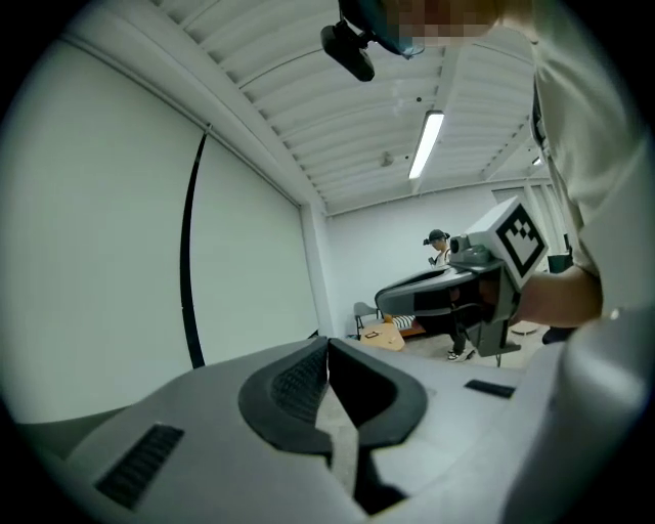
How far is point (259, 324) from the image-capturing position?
1.180m

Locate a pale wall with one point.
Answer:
(103, 256)

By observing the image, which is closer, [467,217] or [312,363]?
[312,363]

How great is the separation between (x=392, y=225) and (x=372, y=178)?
112.0 centimetres

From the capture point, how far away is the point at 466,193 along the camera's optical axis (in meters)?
2.866

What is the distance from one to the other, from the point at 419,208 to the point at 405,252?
109.8 cm

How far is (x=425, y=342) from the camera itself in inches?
83.92

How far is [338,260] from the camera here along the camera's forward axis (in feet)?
11.069

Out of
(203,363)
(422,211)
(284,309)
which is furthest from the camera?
(422,211)

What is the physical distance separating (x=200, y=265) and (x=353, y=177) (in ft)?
8.796

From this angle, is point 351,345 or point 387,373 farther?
point 351,345

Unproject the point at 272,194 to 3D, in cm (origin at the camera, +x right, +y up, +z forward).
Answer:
(-70.5, 86.2, 183.5)

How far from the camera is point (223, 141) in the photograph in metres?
1.031

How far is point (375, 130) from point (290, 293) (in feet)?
7.635

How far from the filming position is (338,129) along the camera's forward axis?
5.083 feet

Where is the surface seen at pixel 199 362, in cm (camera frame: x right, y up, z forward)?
(-72.9, -57.4, 63.1)

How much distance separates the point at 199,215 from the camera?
83.4 cm

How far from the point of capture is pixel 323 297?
7.713ft
